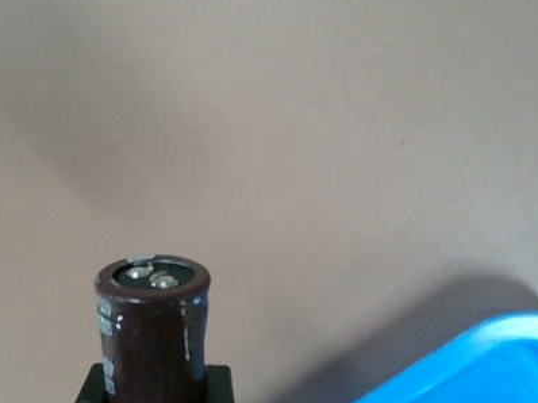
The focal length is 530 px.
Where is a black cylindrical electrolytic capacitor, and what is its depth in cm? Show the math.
Location: (153, 304)
Edges: (106, 380), (204, 380)
Apparent span = 204 − 106 = 98 px
Physical span ≈ 2.5 cm
Distance from the camera = focal length × physical span / apparent span = 530 × 2.5 / 98 = 13.5 cm
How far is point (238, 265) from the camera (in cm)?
29.9
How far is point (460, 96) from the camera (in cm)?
25.6
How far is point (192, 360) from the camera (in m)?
0.132
